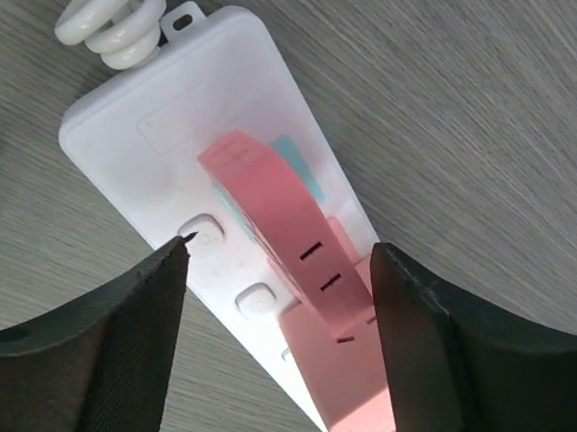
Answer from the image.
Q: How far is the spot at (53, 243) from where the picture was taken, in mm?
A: Roughly 196 mm
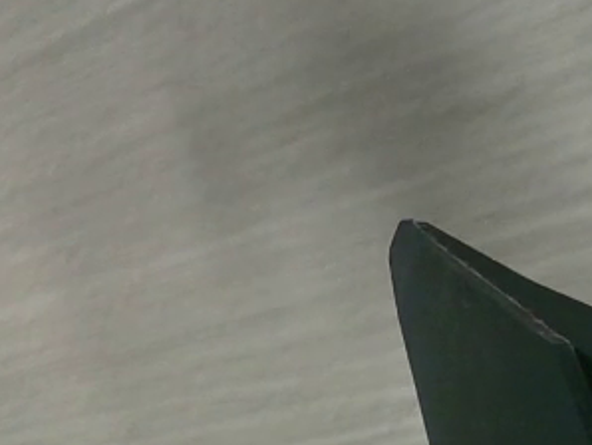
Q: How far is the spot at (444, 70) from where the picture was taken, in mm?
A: Roughly 222 mm
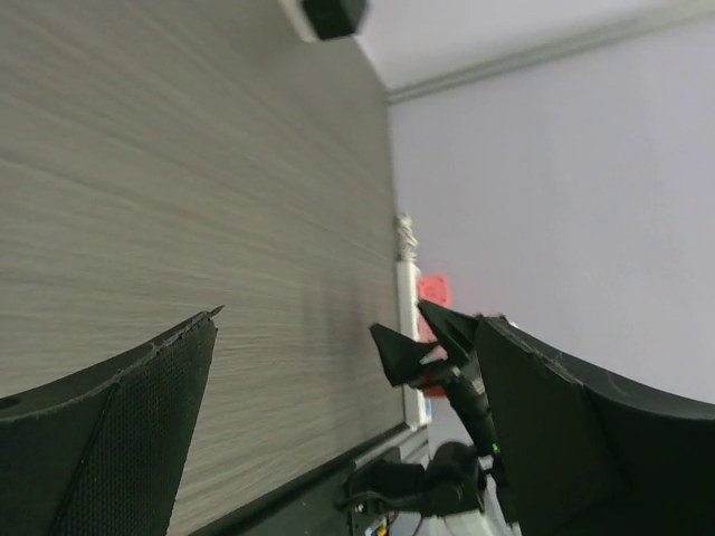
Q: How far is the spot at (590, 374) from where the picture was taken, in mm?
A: Roughly 92 mm
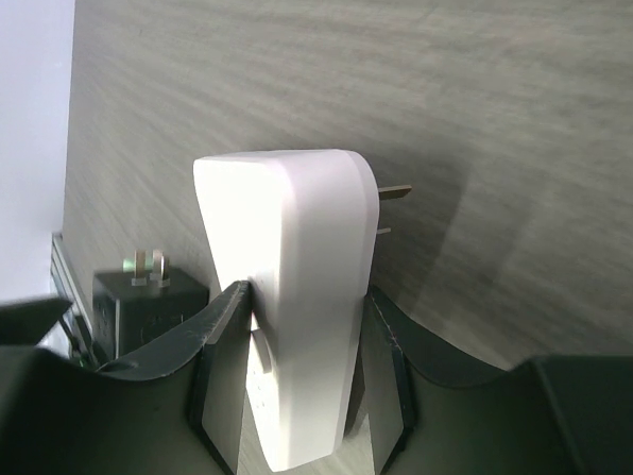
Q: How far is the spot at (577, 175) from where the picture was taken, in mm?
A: Roughly 112 mm
